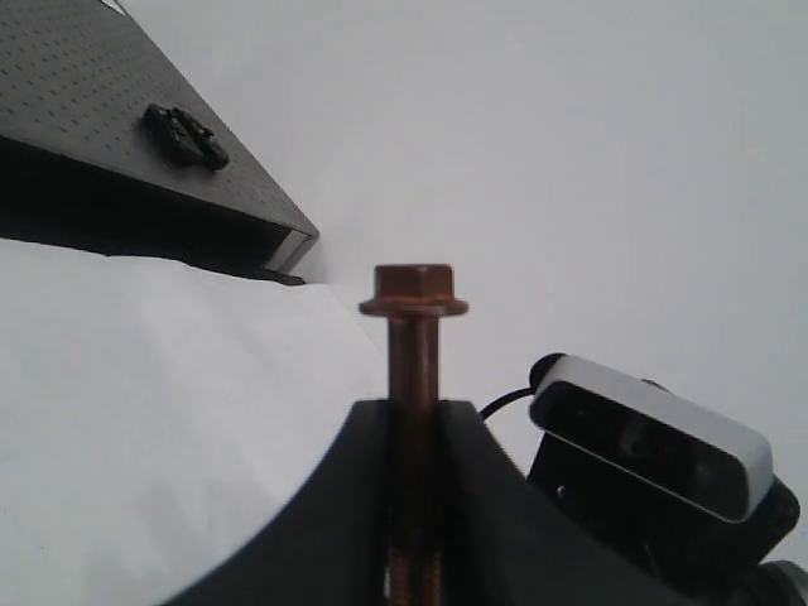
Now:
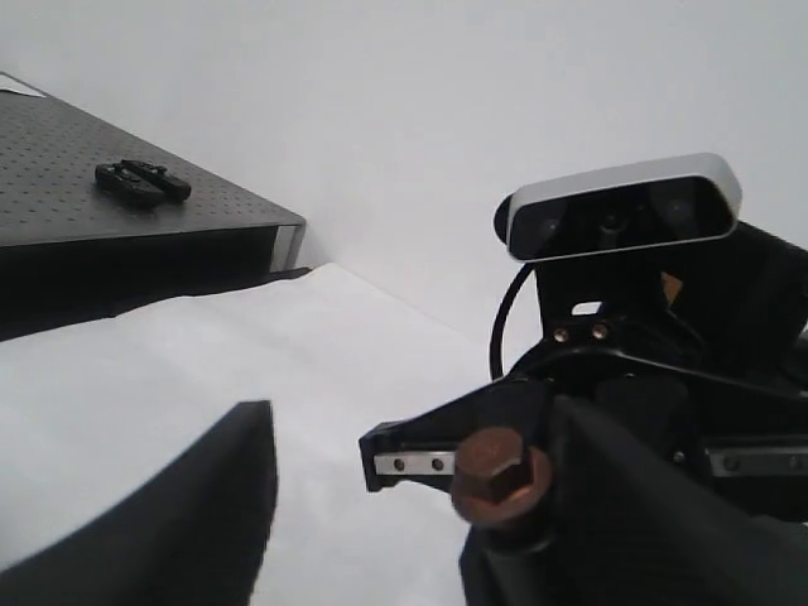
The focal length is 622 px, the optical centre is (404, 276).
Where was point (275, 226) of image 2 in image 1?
[289, 229]
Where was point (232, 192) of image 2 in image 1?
[263, 179]
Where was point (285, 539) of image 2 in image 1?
[192, 556]
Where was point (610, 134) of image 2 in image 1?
[636, 280]
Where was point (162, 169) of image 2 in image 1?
[208, 132]
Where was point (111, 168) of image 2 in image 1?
[163, 112]
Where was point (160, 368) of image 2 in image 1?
[134, 326]
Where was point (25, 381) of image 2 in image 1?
[1, 289]
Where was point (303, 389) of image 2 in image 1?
[260, 402]
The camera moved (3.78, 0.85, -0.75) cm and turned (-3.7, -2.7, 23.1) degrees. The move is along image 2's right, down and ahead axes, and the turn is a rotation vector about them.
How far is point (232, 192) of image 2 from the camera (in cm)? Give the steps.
Same point in image 1: (263, 179)
Lens distortion: small
Corrected for the turn = (263, 179) rotated by (3.7, 2.7, -23.1) degrees = (257, 197)
Disparity in x = 257 - 232 = 25 px
Pixels from centre = 257 - 404 = -147 px
Depth = (focal length · move right - pixels from centre · move ahead) / disparity = (622 · 3.78 - (-147) · (-0.75)) / 25 = (2351.16 - 110.25) / 25 = 2240.91 / 25 = 89.6 cm
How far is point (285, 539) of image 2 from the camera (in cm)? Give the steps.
Same point in image 1: (192, 556)
Lens distortion: small
Corrected for the turn = (192, 556) rotated by (3.7, 2.7, -23.1) degrees = (342, 559)
Disparity in x = 342 - 285 = 57 px
Pixels from centre = 342 - 404 = -62 px
Depth = (focal length · move right - pixels from centre · move ahead) / disparity = (622 · 3.78 - (-62) · (-0.75)) / 57 = (2351.16 - 46.5) / 57 = 2304.66 / 57 = 40.4 cm
